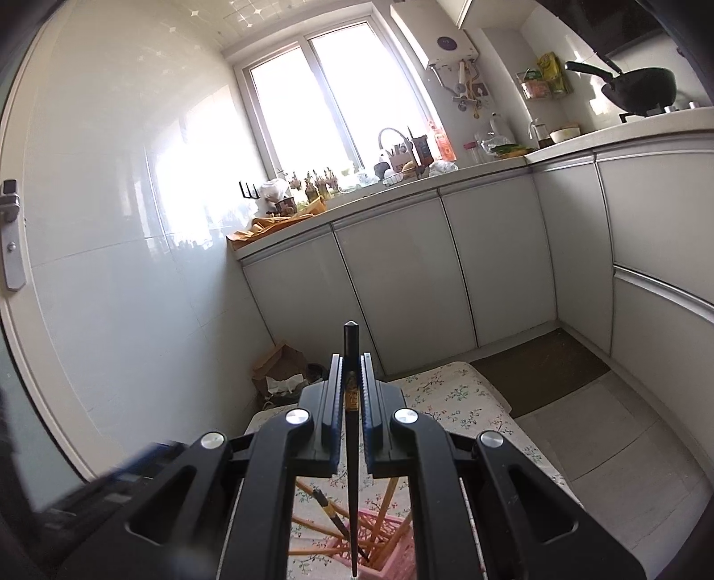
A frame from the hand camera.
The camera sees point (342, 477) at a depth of 0.41 m.
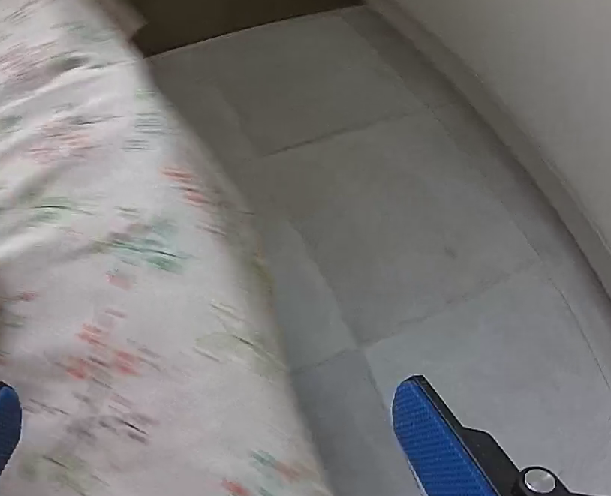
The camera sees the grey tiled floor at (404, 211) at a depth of 0.60 m.
